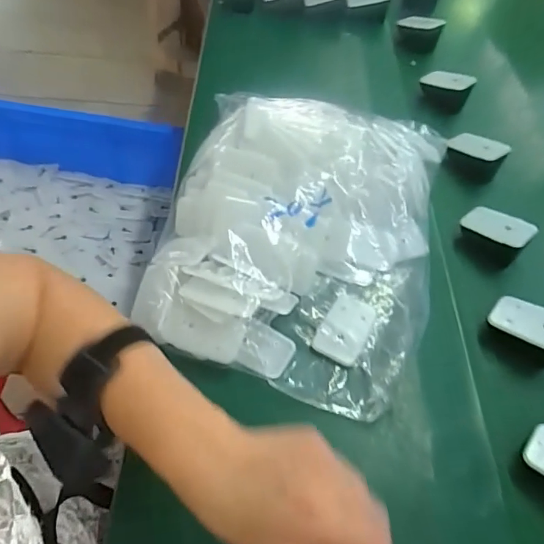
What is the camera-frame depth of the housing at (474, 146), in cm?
55.3
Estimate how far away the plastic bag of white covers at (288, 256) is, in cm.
44.9
